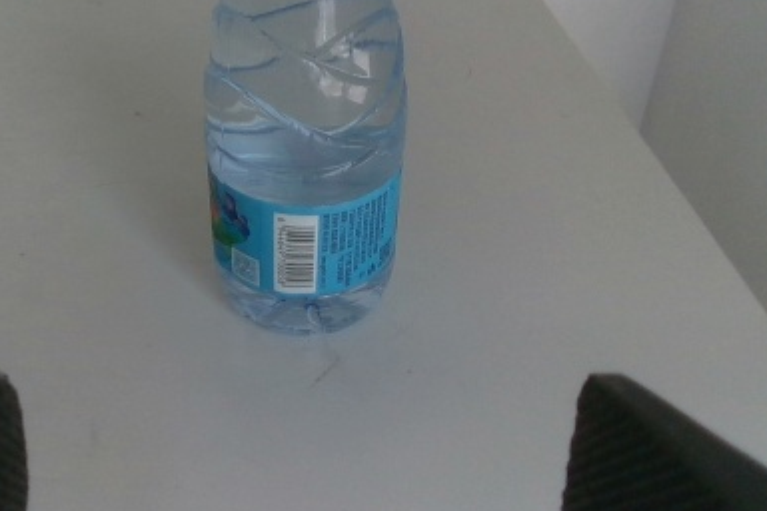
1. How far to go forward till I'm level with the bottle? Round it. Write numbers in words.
fifteen centimetres
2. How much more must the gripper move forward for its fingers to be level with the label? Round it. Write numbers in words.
sixteen centimetres
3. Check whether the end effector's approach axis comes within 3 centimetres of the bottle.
yes
